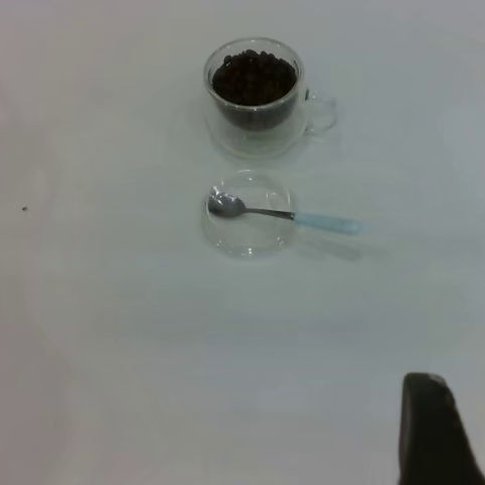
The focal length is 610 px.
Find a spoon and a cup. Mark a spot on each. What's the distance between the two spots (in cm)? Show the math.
Spoon: at (224, 204), depth ~ 55.0 cm
Cup: at (252, 131), depth ~ 56.4 cm
Offset across the image ~ 7.2 cm
Depth offset = 56.4 - 55.0 = 1.4 cm
Distance = sqrt(offset across the image**2 + depth offset**2) = sqrt(7.2**2 + 1.4**2) = 7.3 cm
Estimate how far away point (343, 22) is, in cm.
67.2
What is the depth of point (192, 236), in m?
0.538
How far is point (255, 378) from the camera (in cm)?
47.7
